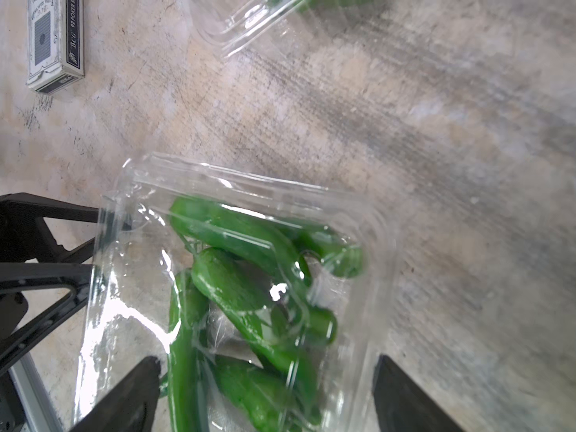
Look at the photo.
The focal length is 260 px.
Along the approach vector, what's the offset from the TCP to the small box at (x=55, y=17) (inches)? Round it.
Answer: 9
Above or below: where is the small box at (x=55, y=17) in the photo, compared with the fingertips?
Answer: Above
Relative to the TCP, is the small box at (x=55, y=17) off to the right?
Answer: No
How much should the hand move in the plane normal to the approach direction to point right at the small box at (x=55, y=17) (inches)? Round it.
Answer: left 7; up 5
